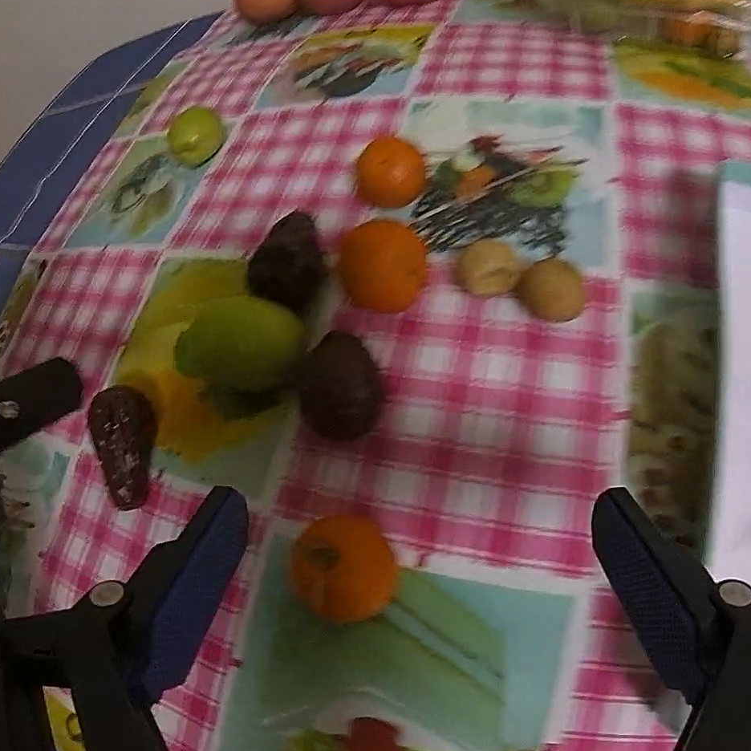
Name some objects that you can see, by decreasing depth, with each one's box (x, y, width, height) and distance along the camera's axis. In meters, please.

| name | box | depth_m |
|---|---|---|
| green lime | [167, 106, 60, 62] | 0.273 |
| orange fruit | [355, 136, 71, 72] | 0.222 |
| dark brown avocado | [247, 211, 80, 107] | 0.200 |
| small beige potato | [455, 239, 71, 58] | 0.192 |
| orange fruit | [338, 219, 89, 94] | 0.187 |
| small beige potato | [516, 258, 71, 65] | 0.184 |
| green mango | [174, 294, 130, 98] | 0.182 |
| dark brown avocado | [298, 331, 87, 109] | 0.170 |
| orange fruit | [290, 514, 109, 109] | 0.140 |

